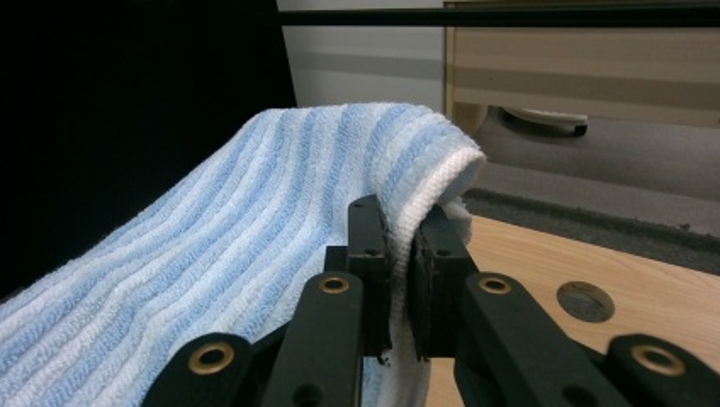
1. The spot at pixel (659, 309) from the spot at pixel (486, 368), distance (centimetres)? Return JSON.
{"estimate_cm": 37.9}
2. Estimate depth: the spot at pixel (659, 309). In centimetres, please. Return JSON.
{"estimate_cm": 33.8}
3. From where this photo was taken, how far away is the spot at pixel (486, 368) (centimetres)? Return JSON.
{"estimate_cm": 6.5}
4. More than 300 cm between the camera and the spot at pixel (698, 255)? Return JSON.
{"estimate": false}
